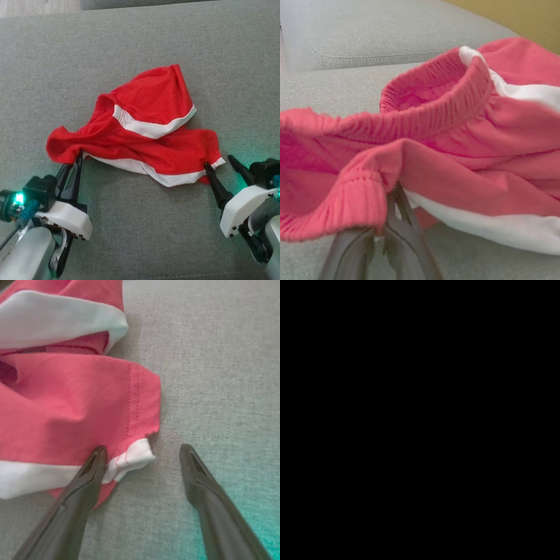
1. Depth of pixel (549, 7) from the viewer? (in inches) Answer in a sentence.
Pixel (549, 7) has a depth from the camera of 27.9 inches.
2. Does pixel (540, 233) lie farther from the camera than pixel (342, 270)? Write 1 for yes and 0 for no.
1
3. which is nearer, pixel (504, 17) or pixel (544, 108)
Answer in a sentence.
In this photo, of pixel (504, 17) and pixel (544, 108), the one closer to the camera is pixel (544, 108).
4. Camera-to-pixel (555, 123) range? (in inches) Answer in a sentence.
Relative to the camera, pixel (555, 123) sits at a depth of 5.5 inches.
